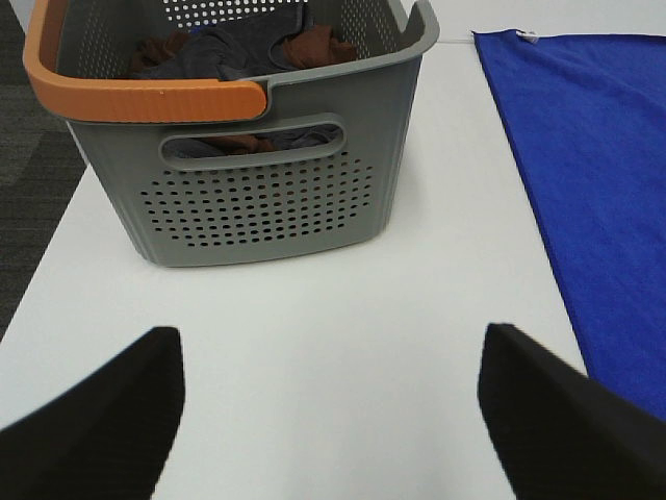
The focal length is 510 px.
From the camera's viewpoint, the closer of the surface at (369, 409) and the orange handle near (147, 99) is the orange handle near (147, 99).
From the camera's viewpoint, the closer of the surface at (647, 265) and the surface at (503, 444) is the surface at (503, 444).
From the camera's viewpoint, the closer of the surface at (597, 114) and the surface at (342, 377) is the surface at (342, 377).
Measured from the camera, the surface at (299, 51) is 57 cm away.
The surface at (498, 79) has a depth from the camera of 63 cm.
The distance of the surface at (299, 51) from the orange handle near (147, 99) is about 31 cm.
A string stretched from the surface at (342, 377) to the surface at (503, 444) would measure 28 cm.
